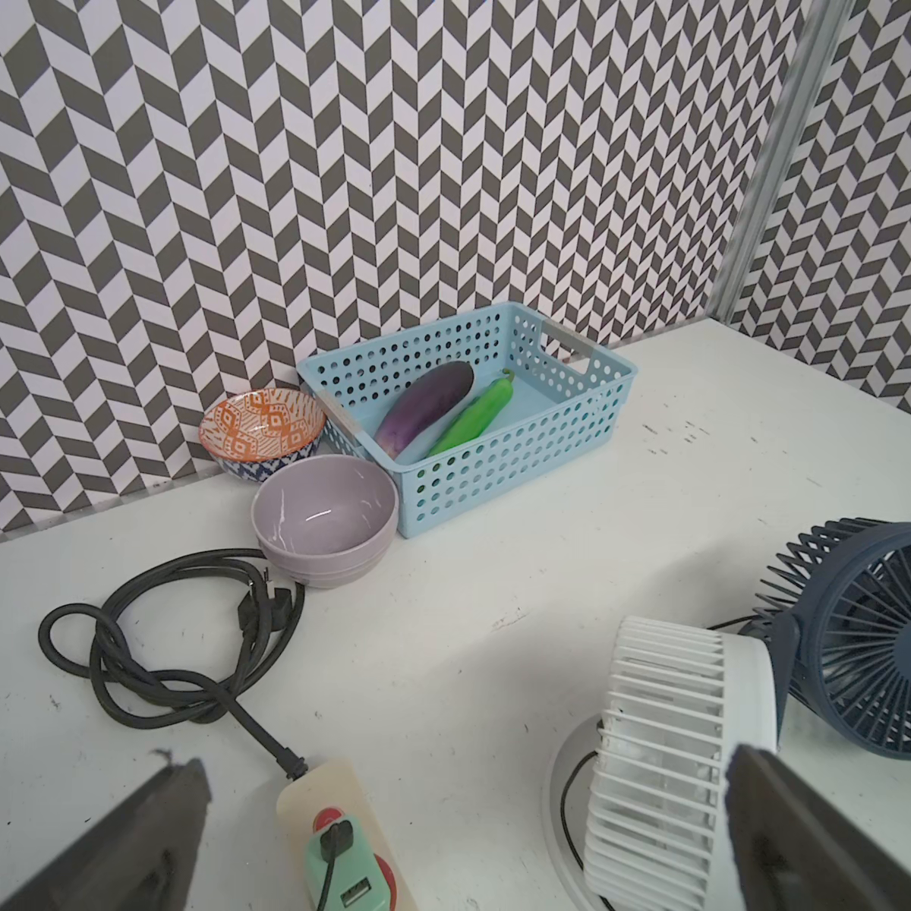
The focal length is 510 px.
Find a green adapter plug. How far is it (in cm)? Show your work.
Location: (342, 874)
Endpoints: (304, 859), (376, 859)
Span in pixels = 376 - 304 = 72 px
True span ~ 3.5 cm
Distance from the camera = focal length * true span / span in pixels = 510 * 3.5 / 72 = 24.8 cm
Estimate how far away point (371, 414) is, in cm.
59.0
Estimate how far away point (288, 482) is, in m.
0.433
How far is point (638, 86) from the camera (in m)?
0.571
